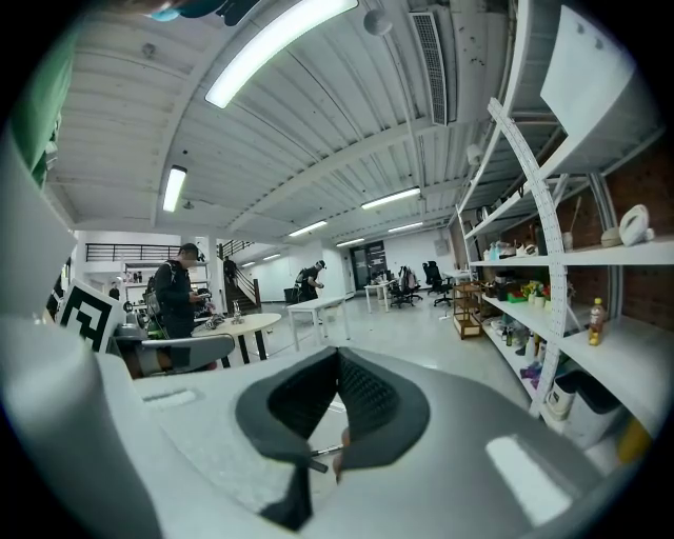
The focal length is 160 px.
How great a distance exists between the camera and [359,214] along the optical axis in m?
4.43

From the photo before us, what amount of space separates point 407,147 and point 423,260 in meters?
4.03

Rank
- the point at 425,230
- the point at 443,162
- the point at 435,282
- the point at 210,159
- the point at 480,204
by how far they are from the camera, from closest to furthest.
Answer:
the point at 210,159, the point at 480,204, the point at 443,162, the point at 435,282, the point at 425,230

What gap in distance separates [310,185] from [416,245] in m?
4.16

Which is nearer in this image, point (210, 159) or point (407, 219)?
point (210, 159)

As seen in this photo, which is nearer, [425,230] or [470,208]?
[470,208]

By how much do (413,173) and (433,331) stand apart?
2961 millimetres

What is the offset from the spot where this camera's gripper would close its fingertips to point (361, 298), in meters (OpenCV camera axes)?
(0.984, 1.240, 6.451)

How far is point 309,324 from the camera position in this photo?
3900 mm

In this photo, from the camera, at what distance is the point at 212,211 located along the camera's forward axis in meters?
2.87

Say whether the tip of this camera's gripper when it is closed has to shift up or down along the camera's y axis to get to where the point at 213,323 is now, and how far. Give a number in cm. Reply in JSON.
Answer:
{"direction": "down", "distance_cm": 48.4}

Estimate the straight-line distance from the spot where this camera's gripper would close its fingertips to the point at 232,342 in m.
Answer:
0.15

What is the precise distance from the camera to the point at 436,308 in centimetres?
349.4

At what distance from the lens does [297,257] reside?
17.672 ft

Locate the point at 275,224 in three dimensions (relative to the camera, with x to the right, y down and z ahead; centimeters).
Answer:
(-180.8, -123.4, 429.6)

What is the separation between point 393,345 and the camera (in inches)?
83.75

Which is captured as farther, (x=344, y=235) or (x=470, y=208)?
(x=344, y=235)

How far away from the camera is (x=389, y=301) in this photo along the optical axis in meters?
4.97

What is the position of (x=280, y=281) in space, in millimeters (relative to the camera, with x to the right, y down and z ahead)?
(-1985, 478, 5259)

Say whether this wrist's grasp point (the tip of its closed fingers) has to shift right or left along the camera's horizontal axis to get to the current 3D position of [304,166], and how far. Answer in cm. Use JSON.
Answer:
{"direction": "left", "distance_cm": 53.5}

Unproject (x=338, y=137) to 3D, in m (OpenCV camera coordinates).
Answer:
(0.001, -1.753, 1.782)

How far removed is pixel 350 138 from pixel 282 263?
4380mm

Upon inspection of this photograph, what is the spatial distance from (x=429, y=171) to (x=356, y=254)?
359.6 cm

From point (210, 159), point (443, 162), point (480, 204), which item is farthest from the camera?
point (443, 162)

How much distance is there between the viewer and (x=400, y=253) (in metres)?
5.45

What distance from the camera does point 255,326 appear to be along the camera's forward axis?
1.33 metres

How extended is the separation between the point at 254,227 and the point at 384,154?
382.9 cm
